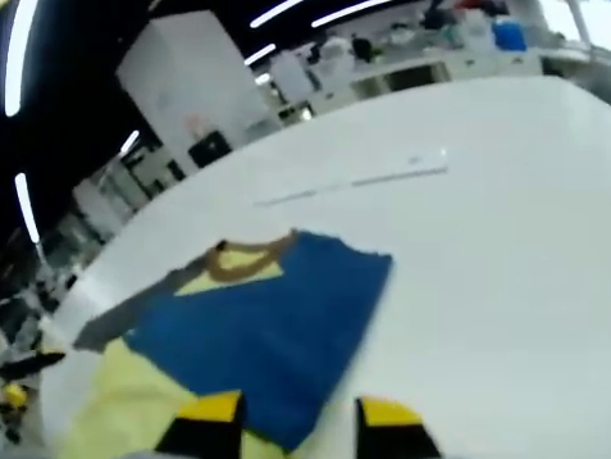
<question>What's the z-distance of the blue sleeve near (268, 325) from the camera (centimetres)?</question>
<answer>about 19.8 cm</answer>
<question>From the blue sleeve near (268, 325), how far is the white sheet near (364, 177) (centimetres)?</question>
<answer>about 22.6 cm</answer>
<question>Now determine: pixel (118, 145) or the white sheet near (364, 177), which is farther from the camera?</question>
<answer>pixel (118, 145)</answer>
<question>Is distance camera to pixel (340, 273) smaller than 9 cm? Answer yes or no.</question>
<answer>no</answer>
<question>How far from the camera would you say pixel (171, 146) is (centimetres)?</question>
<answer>about 274.1 cm</answer>
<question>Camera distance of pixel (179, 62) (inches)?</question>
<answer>about 83.3 in</answer>
